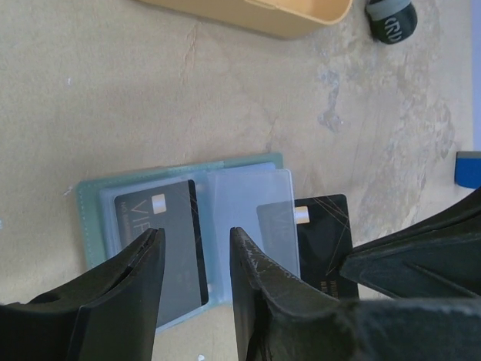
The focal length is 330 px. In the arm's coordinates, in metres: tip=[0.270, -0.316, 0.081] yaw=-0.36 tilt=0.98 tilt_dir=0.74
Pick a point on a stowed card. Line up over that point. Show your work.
Stowed card: pixel (159, 207)
Where the gripper would land: (138, 219)
Error right in the picture ≈ 0.008 m
Error up in the picture ≈ 0.008 m
Picture right, in the arm's axes = (cos(yaw), sin(yaw)) = (cos(-0.36), sin(-0.36)) = (0.936, -0.352)
Picture up, in the arm's axes = (-sin(yaw), cos(yaw)) = (0.352, 0.936)
Move = error right × picture right + error up × picture up = 0.008 × (0.936, -0.352) + 0.008 × (0.352, 0.936) = (0.010, 0.005) m
New position = tip + move = (0.270, -0.316) + (0.010, 0.005) = (0.280, -0.311) m
Length of the move = √(0.010² + 0.005²) = 0.011 m
Lined up before moving (within 0.02 m)? 0.011 < 0.02, so yes
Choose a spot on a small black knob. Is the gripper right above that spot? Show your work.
Small black knob: pixel (391, 11)
Where the gripper would land: (138, 219)
Error right in the picture ≈ 0.230 m
Error up in the picture ≈ 0.183 m
Picture right, in the arm's axes = (cos(yaw), sin(yaw)) = (cos(-0.36), sin(-0.36)) = (0.936, -0.352)
Picture up, in the arm's axes = (-sin(yaw), cos(yaw)) = (0.352, 0.936)
Move = error right × picture right + error up × picture up = 0.230 × (0.936, -0.352) + 0.183 × (0.352, 0.936) = (0.280, 0.090) m
New position = tip + move = (0.270, -0.316) + (0.280, 0.090) = (0.550, -0.226) m
Length of the move = √(0.280² + 0.090²) = 0.294 m
Lined up (within 0.02 m)? 0.294 ≥ 0.02, so no
